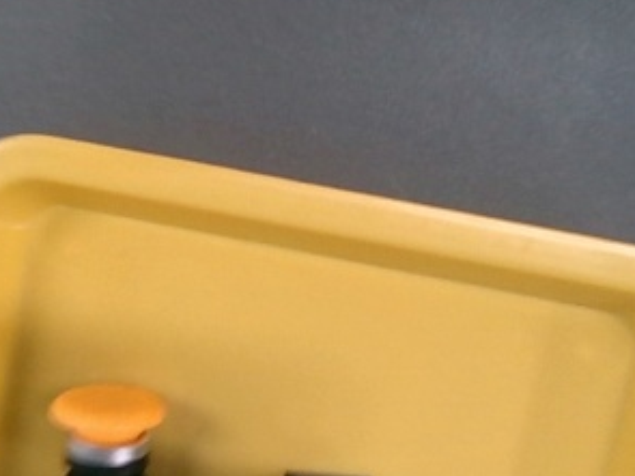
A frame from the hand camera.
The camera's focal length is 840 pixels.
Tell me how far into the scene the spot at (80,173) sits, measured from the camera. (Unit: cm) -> 26.8 cm
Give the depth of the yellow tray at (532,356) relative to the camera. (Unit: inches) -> 11.6 in
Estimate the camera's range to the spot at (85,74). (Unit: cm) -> 29.6 cm
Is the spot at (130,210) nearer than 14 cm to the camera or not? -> No
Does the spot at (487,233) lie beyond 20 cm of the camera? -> Yes
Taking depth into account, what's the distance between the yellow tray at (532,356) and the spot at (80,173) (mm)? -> 166 mm
